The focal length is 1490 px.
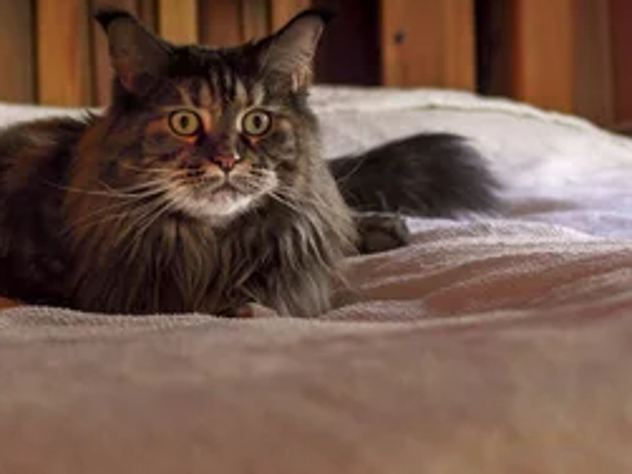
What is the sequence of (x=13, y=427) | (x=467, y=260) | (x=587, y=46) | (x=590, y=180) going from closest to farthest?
1. (x=13, y=427)
2. (x=467, y=260)
3. (x=590, y=180)
4. (x=587, y=46)

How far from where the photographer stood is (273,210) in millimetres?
1293

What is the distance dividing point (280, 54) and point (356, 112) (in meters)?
0.99

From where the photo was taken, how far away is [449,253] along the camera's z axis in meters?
1.28

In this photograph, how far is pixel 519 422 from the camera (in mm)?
493

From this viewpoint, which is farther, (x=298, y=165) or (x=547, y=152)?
(x=547, y=152)

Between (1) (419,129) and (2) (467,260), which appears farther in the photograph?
(1) (419,129)

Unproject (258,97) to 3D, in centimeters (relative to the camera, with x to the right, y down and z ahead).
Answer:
(-5, -12, 131)

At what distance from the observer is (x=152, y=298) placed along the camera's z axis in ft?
4.14

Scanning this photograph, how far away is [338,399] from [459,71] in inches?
92.6

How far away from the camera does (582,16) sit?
3.12 meters

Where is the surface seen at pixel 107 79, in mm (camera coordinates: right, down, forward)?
(-383, -289, 2714)

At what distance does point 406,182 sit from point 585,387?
129 cm

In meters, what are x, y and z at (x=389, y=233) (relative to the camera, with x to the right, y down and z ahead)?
(0.07, 0.00, 1.52)

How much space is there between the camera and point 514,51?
2825 mm

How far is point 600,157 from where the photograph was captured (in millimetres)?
2397

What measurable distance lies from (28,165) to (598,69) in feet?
6.25

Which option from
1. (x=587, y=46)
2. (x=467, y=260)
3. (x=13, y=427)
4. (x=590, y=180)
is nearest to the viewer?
(x=13, y=427)

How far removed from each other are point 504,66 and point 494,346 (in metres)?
2.34

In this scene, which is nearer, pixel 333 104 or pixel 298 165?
pixel 298 165

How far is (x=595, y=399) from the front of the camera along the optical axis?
51 cm

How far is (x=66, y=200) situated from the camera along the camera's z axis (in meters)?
1.36

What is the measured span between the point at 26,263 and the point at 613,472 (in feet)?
3.16
